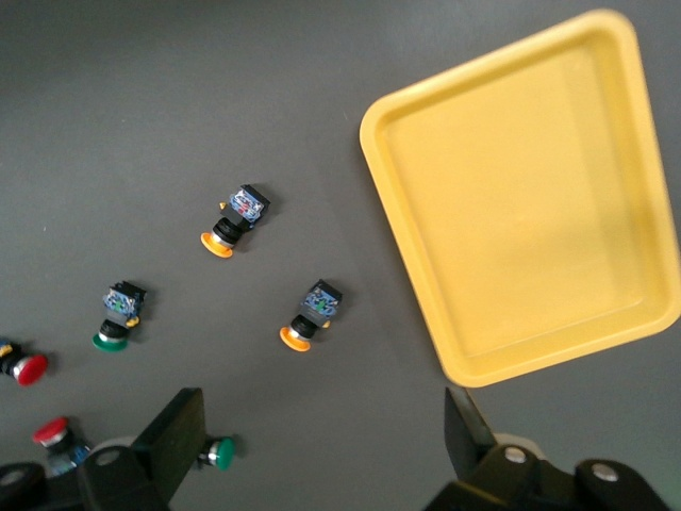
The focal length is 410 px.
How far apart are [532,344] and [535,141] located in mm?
227

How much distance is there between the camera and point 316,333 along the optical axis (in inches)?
19.50

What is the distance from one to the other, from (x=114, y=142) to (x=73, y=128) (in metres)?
0.046

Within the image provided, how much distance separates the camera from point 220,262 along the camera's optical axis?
478 mm

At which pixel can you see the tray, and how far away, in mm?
[521,202], 438 mm

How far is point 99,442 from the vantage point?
0.557m

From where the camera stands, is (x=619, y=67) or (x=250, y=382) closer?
(x=619, y=67)

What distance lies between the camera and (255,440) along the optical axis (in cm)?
54.1

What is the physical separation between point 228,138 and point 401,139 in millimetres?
184

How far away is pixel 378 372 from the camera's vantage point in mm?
505

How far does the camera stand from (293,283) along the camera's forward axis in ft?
1.575

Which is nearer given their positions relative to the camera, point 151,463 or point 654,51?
point 151,463

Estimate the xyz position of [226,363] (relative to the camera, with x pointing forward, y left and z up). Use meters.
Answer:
(0.513, 0.147, -0.133)

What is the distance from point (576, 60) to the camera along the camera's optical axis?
0.400m

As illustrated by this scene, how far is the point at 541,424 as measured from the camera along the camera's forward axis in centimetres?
51.2

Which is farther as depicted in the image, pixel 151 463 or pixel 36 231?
pixel 36 231

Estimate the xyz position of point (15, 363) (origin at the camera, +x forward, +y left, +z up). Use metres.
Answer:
(0.512, 0.412, -0.134)

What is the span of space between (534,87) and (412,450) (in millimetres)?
451
